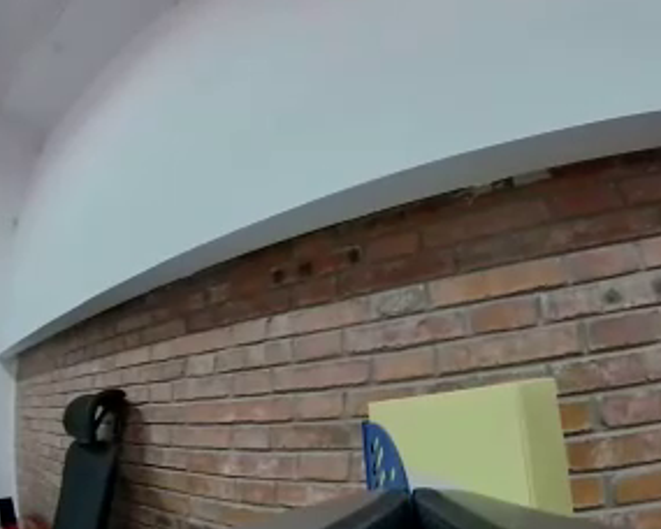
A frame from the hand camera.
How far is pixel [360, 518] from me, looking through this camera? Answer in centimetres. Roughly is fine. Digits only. 8
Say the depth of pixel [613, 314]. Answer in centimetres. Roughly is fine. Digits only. 41
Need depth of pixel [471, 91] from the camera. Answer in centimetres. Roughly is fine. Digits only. 51
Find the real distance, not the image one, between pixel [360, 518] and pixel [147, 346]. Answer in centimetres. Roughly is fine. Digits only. 111
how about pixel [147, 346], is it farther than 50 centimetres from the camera yes
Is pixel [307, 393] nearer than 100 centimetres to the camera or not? yes
